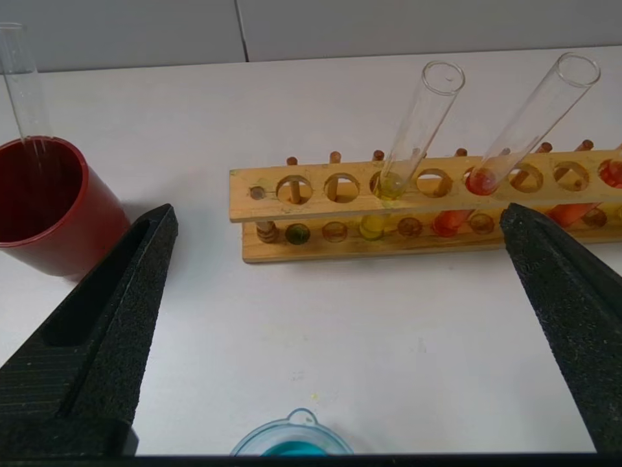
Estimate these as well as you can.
Say the depth of the dark red cup at (26,207). Reply in plain English.
Along the camera's viewing axis, the dark red cup at (26,207) is 12.3 inches out.
From this vantage point, how far off is the spot at pixel (44,386)? Reply in plain English.
The spot at pixel (44,386) appears at a camera distance of 2.7 inches.
Camera-to-spot at pixel (517,445) range? Reply in plain English.
From the look of it, the spot at pixel (517,445) is 11.2 inches from the camera.
Not the pixel distance, the real one: how far is the dark red cup at (26,207) from the spot at pixel (143,429)? Reply in plain English.
Measured in 3D, the distance from the dark red cup at (26,207) to the spot at pixel (143,429) is 7.3 inches.
checking depth order, the spot at pixel (143,429) or the spot at pixel (207,166) nearer the camera? Reply in plain English.
Checking the spot at pixel (143,429) against the spot at pixel (207,166), the one with less depth is the spot at pixel (143,429).
Compute the depth of the spot at pixel (411,291) in camera coordinates. Reply in plain English.
The z-distance from the camera to the spot at pixel (411,291) is 13.0 inches.
What's the z-distance of the spot at pixel (460,155) from the camera? Reply in plain English.
From the look of it, the spot at pixel (460,155) is 11.5 inches from the camera.
